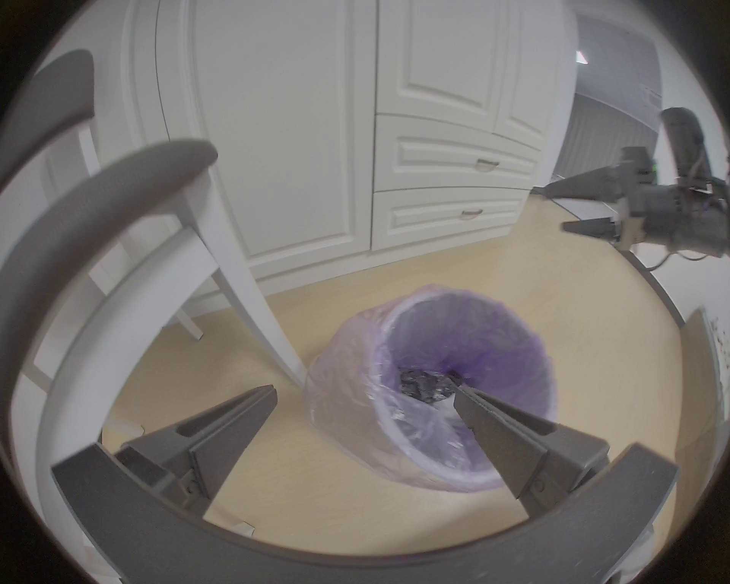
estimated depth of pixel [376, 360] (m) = 0.193
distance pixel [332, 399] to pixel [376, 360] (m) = 0.068
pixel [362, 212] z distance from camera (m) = 0.488
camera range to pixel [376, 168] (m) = 0.413
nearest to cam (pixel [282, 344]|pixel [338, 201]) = pixel [282, 344]
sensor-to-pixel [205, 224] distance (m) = 0.109
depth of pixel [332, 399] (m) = 0.200
